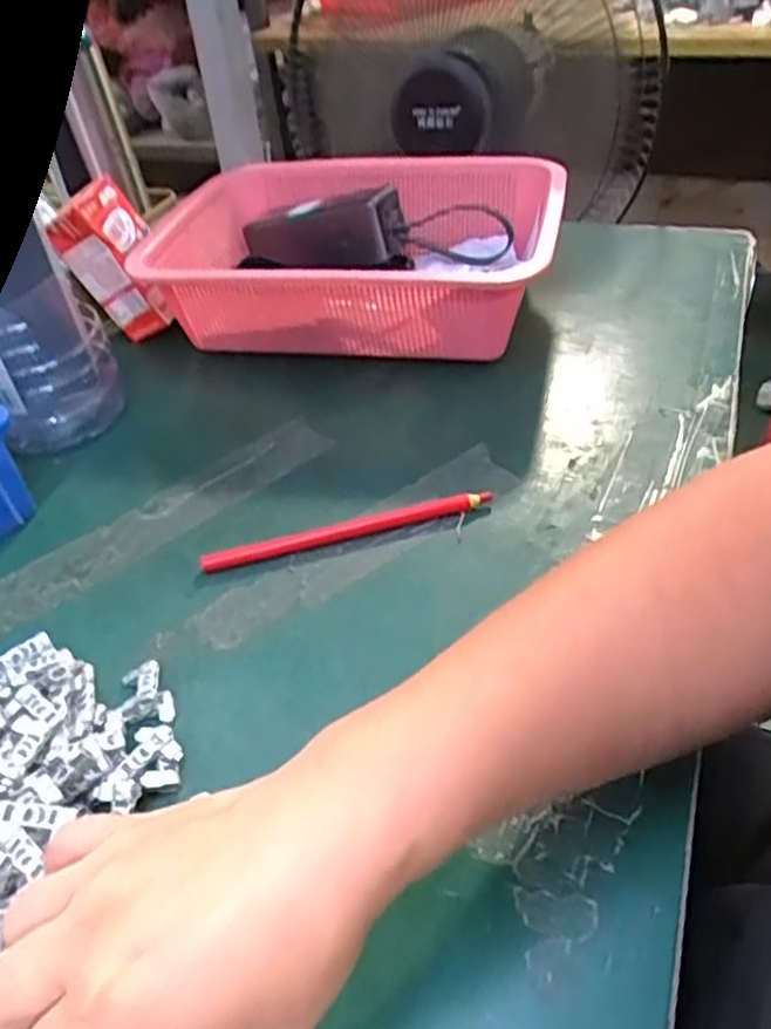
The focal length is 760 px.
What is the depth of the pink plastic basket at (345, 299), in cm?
60.8
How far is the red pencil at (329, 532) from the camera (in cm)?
42.8
